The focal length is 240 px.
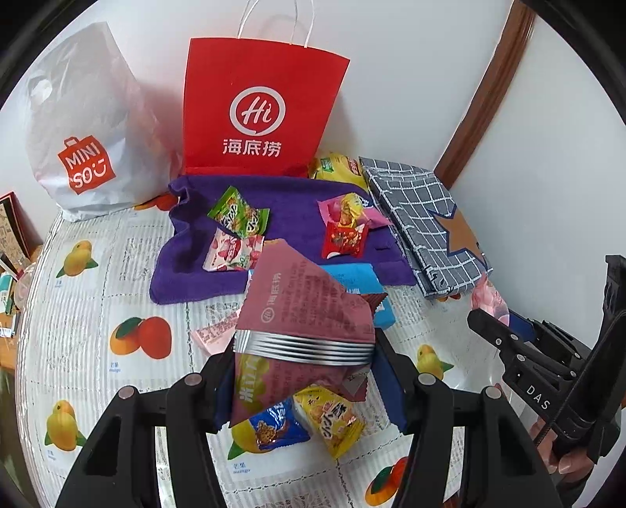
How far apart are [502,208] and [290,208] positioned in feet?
1.852

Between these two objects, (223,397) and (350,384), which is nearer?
(223,397)

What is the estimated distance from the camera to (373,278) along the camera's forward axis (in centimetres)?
28.5

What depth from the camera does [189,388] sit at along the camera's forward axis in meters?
0.066

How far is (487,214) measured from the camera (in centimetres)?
53.2

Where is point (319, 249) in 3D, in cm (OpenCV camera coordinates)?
(1.5, -3.4, 36.6)

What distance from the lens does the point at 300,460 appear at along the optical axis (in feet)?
0.620

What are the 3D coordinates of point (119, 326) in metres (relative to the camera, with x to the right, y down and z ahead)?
(-0.223, 0.065, 0.212)

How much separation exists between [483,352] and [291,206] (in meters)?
0.443

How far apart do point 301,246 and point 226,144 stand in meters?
0.205

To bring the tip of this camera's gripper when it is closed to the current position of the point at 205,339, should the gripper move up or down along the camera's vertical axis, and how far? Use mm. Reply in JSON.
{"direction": "down", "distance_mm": 30}

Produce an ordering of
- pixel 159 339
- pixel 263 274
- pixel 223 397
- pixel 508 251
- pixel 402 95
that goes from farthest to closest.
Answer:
pixel 508 251, pixel 402 95, pixel 159 339, pixel 263 274, pixel 223 397

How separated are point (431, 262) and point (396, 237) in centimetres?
8.3

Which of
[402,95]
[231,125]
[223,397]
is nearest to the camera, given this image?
[223,397]

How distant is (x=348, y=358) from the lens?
85 mm

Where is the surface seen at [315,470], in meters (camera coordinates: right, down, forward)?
(0.006, 0.204, 0.185)

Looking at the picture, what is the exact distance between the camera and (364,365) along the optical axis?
0.308 feet

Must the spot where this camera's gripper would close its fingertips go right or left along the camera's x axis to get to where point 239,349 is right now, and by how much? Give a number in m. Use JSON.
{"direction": "left", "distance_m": 0.025}

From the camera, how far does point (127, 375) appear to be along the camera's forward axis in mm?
187

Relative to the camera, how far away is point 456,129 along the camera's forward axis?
520mm

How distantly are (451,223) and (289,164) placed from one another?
1.286 ft

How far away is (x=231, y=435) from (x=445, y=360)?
31.1 cm

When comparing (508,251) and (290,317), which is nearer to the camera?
(290,317)

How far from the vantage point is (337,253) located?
35.1cm

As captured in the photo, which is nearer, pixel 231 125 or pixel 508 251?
pixel 231 125

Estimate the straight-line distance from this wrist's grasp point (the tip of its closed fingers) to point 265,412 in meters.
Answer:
0.130

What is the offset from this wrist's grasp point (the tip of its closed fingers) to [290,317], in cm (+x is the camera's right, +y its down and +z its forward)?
(-0.6, -1.9, -4.7)
